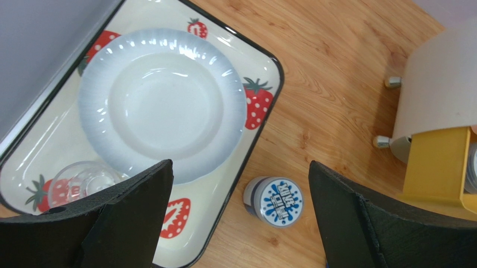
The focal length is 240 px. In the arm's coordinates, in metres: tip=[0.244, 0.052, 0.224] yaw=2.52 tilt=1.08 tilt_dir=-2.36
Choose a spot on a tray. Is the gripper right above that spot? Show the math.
Tray: pixel (53, 146)
Where the gripper would land: (202, 173)
Offset right in the image ~ -0.184 m
Offset up in the image ~ 0.032 m
Image right, in the arm's axes = (cos(yaw), sin(yaw)) = (cos(2.52), sin(2.52)) = (-0.813, 0.582)
Image up, in the arm's axes = (-sin(yaw), cos(yaw)) = (-0.582, -0.813)
Move = offset right * image right + offset up * image up = -0.184 * (-0.813, 0.582) + 0.032 * (-0.582, -0.813) = (0.131, -0.133) m
New position = tip + move = (0.244, 0.052) + (0.131, -0.133) = (0.375, -0.081) m
Distance to move = sqrt(0.131**2 + (-0.133)**2) = 0.187 m
Lined up (within 0.02 m)? 0.187 >= 0.02, so no
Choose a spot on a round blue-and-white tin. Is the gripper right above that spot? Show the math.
Round blue-and-white tin: pixel (272, 194)
Where the gripper would land: (202, 173)
Offset right in the image ~ 0.087 m
Offset up in the image ~ -0.025 m
Image right, in the arm's axes = (cos(yaw), sin(yaw)) = (cos(2.52), sin(2.52)) = (-0.813, 0.582)
Image up, in the arm's axes = (-sin(yaw), cos(yaw)) = (-0.582, -0.813)
Move = offset right * image right + offset up * image up = 0.087 * (-0.813, 0.582) + (-0.025) * (-0.582, -0.813) = (-0.056, 0.071) m
New position = tip + move = (0.244, 0.052) + (-0.056, 0.071) = (0.188, 0.123) m
Distance to move = sqrt((-0.056)**2 + 0.071**2) = 0.090 m
Lined up (within 0.02 m)? 0.090 >= 0.02, so no
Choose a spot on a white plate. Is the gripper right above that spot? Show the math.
White plate: pixel (163, 104)
Where the gripper would land: (202, 173)
Offset right in the image ~ -0.056 m
Offset up in the image ~ 0.095 m
Image right, in the arm's axes = (cos(yaw), sin(yaw)) = (cos(2.52), sin(2.52)) = (-0.813, 0.582)
Image up, in the arm's axes = (-sin(yaw), cos(yaw)) = (-0.582, -0.813)
Move = offset right * image right + offset up * image up = -0.056 * (-0.813, 0.582) + 0.095 * (-0.582, -0.813) = (-0.010, -0.110) m
New position = tip + move = (0.244, 0.052) + (-0.010, -0.110) = (0.234, -0.058) m
Distance to move = sqrt((-0.010)**2 + (-0.110)**2) = 0.110 m
Lined up (within 0.02 m)? 0.110 >= 0.02, so no
